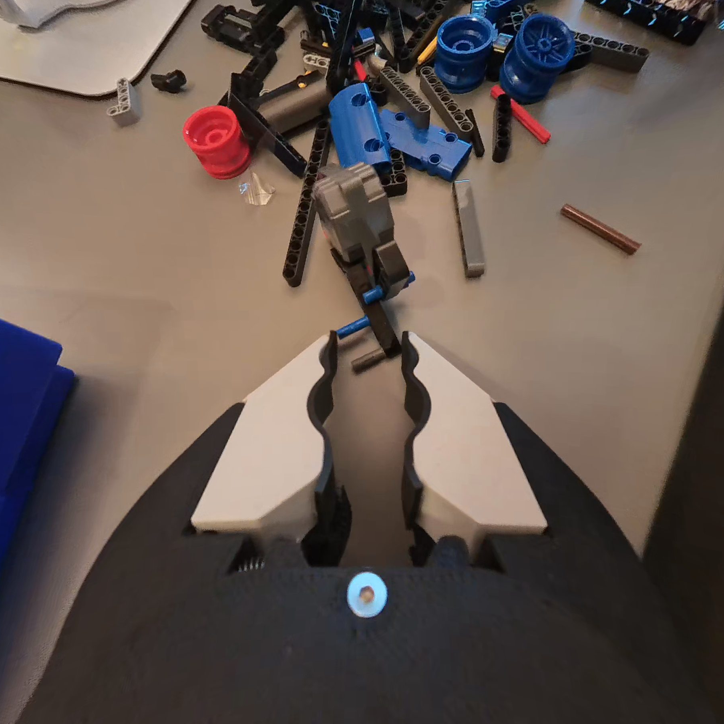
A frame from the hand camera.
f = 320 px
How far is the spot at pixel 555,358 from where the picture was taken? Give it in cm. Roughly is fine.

Around 14 cm.

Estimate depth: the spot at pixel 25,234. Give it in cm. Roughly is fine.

Around 20 cm.

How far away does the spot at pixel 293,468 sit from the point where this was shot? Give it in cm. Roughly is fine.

Around 7 cm.

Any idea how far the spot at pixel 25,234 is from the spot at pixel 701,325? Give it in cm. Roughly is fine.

Around 36 cm.

